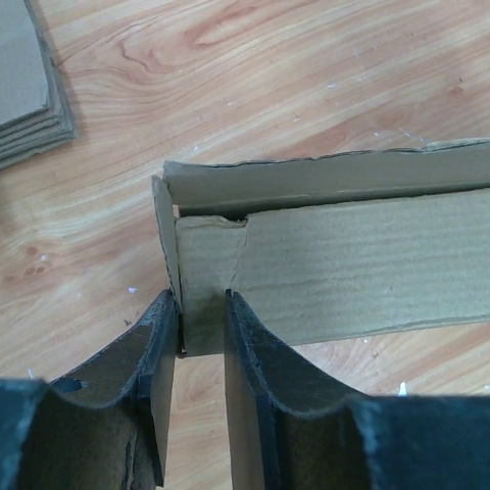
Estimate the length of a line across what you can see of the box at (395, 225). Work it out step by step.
Actual span: about 6.3 cm
Endpoints: (390, 150), (403, 329)
Apparent span = sqrt((403 - 390)^2 + (329 - 150)^2) = 179 px
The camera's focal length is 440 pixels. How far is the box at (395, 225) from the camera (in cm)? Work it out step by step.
Distance from the camera = focal length * actual span / apparent span = 440 * 6.3 / 179 = 15.5 cm
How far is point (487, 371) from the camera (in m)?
0.246
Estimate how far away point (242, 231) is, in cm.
16.0
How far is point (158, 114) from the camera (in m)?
0.260
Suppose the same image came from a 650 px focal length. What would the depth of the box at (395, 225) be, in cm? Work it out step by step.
Distance from the camera = focal length * actual span / apparent span = 650 * 6.3 / 179 = 22.9 cm
